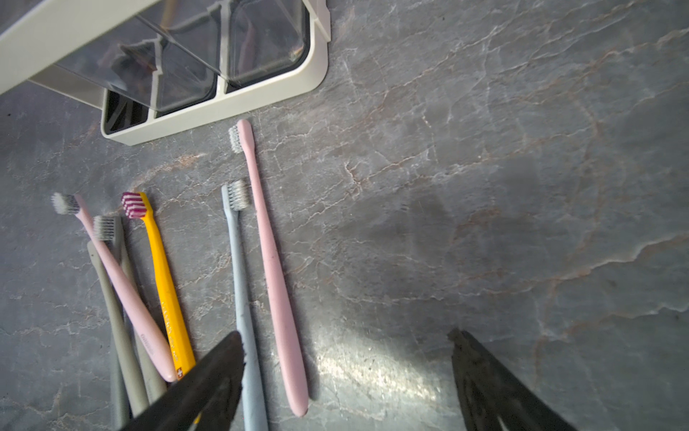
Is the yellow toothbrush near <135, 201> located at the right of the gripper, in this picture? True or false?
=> False.
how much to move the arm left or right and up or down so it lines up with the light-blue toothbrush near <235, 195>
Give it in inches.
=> 3.2 to the left / 0.7 up
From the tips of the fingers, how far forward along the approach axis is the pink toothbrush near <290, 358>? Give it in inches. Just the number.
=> 1.1
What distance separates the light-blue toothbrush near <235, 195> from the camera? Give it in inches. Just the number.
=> 6.8
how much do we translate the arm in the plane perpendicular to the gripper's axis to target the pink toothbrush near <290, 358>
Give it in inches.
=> 1.3 to the left / 1.9 down
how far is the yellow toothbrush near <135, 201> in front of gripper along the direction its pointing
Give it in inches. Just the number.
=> 4.8
